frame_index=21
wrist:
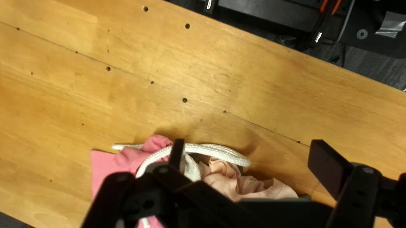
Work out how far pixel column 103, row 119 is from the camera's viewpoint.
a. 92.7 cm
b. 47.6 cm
b
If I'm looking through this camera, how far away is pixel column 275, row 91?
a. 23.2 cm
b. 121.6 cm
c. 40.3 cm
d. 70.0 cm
c
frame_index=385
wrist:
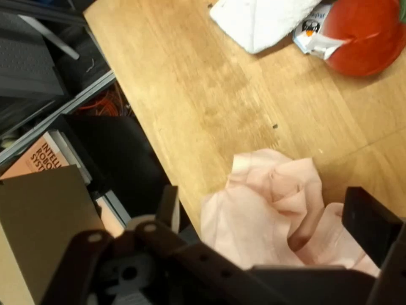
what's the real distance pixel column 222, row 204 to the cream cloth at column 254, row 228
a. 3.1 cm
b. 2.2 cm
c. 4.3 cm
c
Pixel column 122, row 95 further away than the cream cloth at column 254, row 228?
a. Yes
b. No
a
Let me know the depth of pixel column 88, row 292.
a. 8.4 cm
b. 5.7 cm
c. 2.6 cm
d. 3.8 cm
a
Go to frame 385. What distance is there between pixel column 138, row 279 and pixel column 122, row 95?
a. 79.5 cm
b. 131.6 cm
b
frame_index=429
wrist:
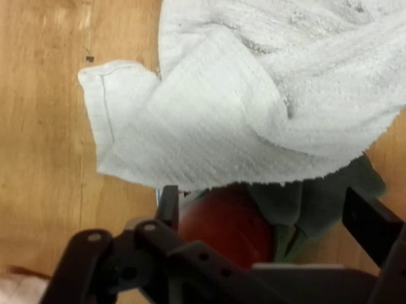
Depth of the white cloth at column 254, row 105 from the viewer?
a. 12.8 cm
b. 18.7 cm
b
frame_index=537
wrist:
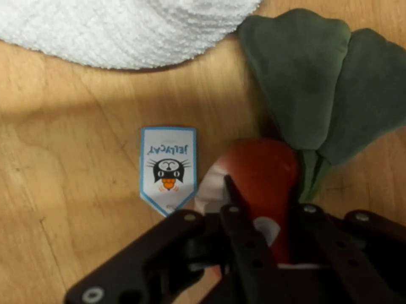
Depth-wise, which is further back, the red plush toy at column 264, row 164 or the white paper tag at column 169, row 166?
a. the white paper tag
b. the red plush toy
a
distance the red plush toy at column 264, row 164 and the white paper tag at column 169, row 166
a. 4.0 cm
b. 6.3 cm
b
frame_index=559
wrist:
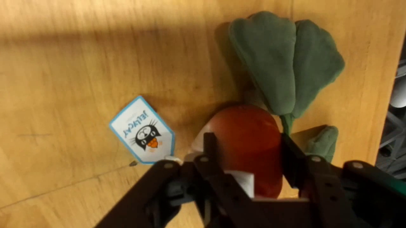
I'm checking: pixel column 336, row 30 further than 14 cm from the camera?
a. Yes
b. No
a
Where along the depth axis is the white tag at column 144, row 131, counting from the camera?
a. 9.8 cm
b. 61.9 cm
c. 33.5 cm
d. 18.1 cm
d
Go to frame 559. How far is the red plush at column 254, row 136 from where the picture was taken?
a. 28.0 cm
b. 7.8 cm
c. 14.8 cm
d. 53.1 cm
c
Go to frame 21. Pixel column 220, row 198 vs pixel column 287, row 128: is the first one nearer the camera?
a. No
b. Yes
b
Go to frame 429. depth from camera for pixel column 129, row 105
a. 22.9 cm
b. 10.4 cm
a
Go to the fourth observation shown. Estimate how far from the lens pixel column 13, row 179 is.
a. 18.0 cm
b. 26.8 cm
a
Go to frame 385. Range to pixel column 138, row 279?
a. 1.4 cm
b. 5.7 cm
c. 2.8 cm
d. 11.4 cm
d
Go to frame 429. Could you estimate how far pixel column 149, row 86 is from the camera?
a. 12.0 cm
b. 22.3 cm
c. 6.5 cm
b
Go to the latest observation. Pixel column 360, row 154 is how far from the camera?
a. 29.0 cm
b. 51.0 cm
a
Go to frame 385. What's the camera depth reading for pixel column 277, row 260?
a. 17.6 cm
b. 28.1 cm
b
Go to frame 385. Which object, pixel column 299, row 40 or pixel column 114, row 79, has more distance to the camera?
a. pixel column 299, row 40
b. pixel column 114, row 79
b
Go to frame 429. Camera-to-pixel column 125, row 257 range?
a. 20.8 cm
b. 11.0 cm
b
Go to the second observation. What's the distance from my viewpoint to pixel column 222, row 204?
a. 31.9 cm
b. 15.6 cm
a
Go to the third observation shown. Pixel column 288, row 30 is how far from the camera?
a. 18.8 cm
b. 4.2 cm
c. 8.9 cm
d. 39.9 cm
a
